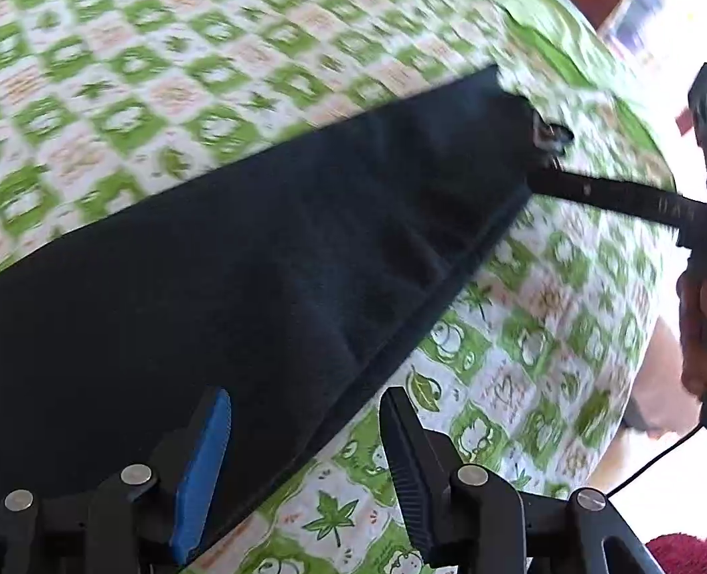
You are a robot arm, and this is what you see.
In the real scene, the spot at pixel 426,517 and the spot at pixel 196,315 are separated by 5.8 inches, point to point.
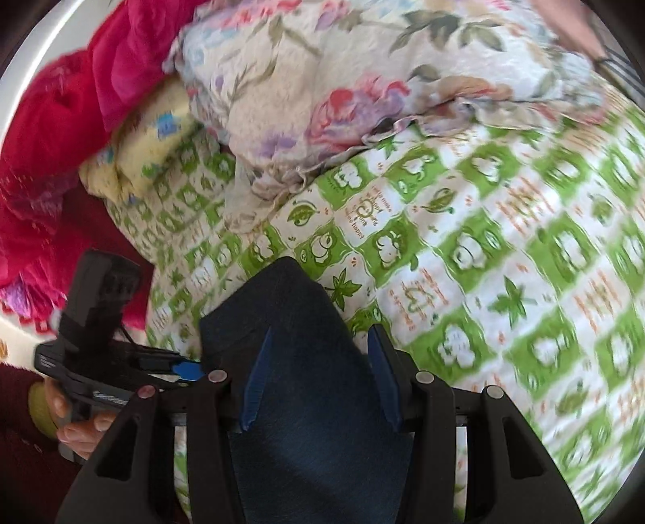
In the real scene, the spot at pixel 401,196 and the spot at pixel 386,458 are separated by 6.9 inches, point to point.
